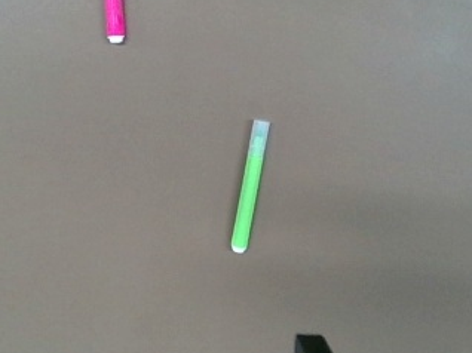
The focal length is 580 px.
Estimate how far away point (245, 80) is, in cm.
54.9
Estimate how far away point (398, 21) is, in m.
0.54
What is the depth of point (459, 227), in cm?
57.2
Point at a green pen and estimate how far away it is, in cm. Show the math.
Pixel: (248, 187)
Edge pixels: (237, 253), (262, 120)
Apparent size = √((262 - 237)² + (253 - 120)²) = 135 px
Actual size ≈ 13.4 cm
Distance = focal length · actual size / apparent size = 580 · 13.4 / 135 = 57.6 cm
